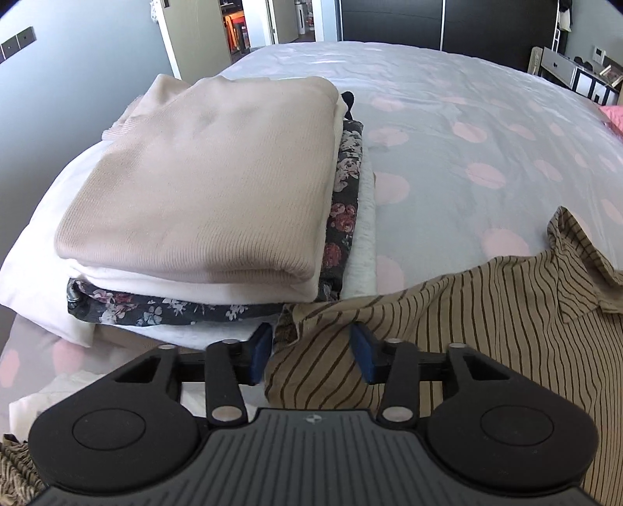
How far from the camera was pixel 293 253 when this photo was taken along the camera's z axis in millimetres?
124

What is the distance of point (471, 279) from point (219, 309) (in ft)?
0.76

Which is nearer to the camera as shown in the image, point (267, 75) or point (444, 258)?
point (444, 258)

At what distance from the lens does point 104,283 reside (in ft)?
0.54

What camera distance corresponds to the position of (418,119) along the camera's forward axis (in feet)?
1.61

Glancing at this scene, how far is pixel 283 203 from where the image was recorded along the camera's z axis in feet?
0.44

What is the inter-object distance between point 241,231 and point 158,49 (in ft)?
5.80

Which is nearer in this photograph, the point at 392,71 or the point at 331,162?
the point at 331,162

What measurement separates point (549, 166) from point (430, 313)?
0.45 m

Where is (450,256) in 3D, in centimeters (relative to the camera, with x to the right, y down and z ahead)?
(15.0, -0.3, 29.6)

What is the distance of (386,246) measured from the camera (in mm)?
310

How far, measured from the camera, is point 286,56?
84.6cm

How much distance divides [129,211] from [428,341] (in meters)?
0.24

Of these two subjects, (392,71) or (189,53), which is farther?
(189,53)

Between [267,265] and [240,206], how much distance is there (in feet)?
0.11

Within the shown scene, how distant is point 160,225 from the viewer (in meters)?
0.13

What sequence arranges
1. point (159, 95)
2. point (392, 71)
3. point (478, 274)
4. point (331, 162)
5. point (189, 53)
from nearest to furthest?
1. point (331, 162)
2. point (159, 95)
3. point (478, 274)
4. point (392, 71)
5. point (189, 53)

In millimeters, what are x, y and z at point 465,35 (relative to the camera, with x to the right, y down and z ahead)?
(1050, -1558, 1356)

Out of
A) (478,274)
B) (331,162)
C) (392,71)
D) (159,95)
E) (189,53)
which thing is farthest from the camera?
(189,53)

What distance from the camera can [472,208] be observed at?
34.0 centimetres

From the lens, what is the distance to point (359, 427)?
0.182 ft

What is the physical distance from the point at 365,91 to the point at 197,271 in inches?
24.26

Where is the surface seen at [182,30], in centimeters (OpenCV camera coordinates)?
(-80.3, -138.6, 120.1)
